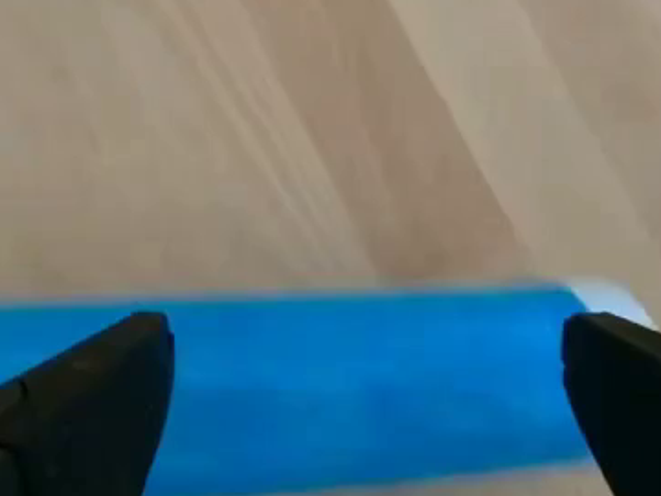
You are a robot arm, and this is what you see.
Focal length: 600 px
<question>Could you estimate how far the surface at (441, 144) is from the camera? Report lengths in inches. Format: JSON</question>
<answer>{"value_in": 7.8}</answer>
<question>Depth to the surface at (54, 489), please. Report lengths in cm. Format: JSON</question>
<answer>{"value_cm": 6.4}</answer>
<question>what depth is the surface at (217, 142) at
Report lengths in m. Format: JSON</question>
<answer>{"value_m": 0.183}</answer>
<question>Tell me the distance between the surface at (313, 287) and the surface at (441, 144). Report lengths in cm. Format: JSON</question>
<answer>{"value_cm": 6.6}</answer>
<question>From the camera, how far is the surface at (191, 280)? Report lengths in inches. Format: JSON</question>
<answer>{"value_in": 6.8}</answer>
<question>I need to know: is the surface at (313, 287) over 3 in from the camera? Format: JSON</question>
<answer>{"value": true}</answer>
